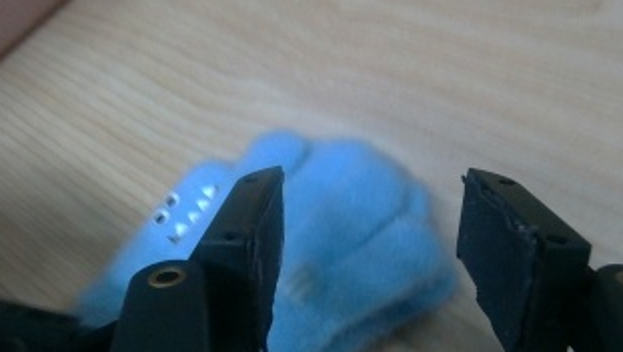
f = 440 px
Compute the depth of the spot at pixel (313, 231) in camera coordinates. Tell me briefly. From the lens, the spot at pixel (313, 231) is about 11.8 cm away.
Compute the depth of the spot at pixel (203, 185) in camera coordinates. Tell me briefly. From the lens, the spot at pixel (203, 185) is about 15.2 cm away.
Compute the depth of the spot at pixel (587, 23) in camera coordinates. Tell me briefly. From the lens, the spot at pixel (587, 23) is about 16.1 cm away.
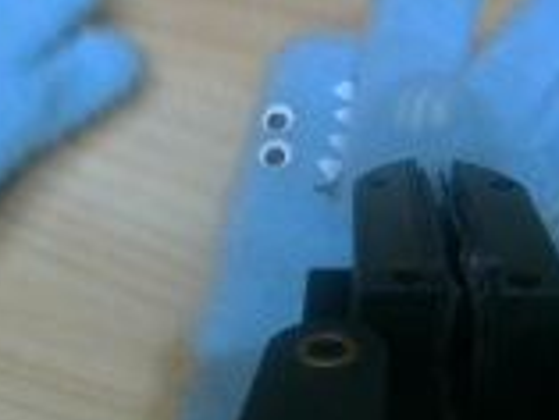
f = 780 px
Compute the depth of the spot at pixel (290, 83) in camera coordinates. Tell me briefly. From the lens, the spot at pixel (290, 83) is about 18.1 cm away.
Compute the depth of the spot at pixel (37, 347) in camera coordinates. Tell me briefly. From the lens, the spot at pixel (37, 347) is about 16.0 cm away.
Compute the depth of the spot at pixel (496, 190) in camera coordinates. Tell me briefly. From the lens, the spot at pixel (496, 190) is about 9.9 cm away.
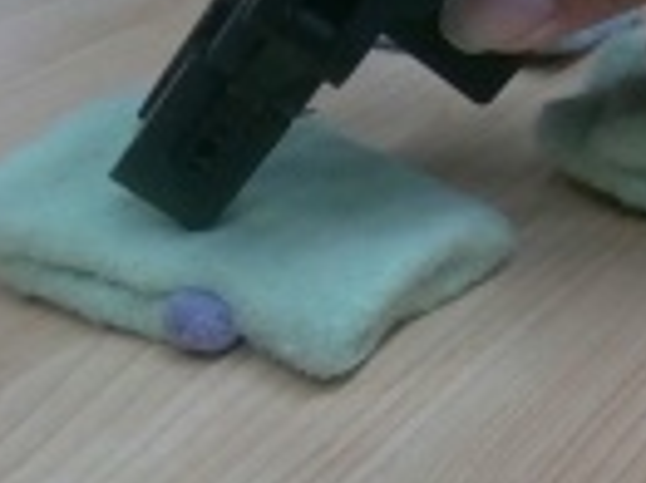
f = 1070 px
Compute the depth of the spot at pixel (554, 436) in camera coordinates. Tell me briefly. From the lens, the spot at pixel (554, 436) is about 19.1 cm away.
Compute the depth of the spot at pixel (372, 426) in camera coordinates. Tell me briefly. From the lens, the spot at pixel (372, 426) is about 19.9 cm away.
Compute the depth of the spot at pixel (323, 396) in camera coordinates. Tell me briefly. From the lens, the spot at pixel (323, 396) is about 20.9 cm away.
